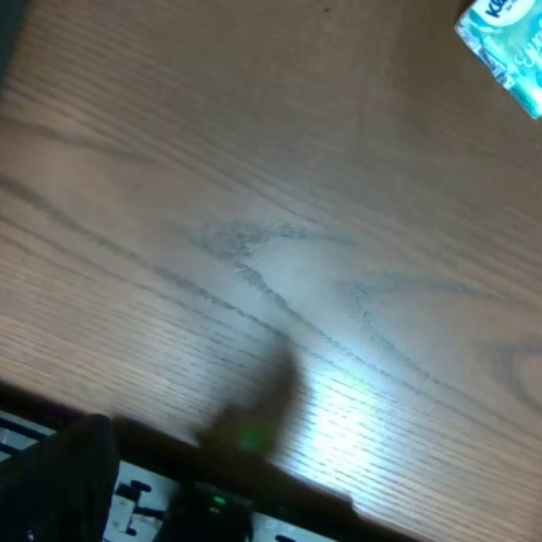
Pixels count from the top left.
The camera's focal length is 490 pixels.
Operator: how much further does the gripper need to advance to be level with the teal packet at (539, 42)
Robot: About 22.6 cm
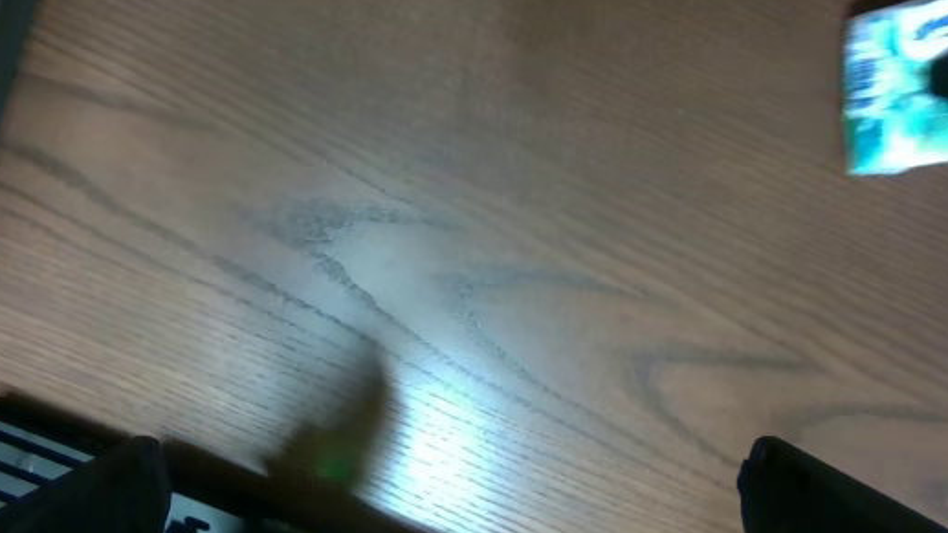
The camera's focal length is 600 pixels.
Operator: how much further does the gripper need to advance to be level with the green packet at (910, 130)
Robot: About 21.3 cm
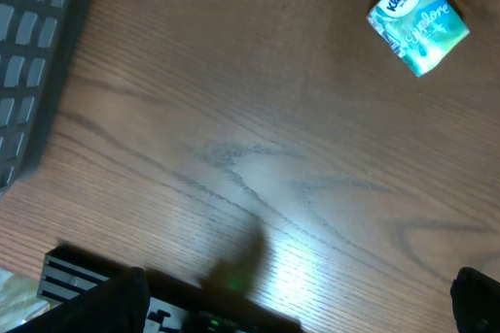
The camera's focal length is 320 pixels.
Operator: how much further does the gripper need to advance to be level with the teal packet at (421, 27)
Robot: About 22.6 cm
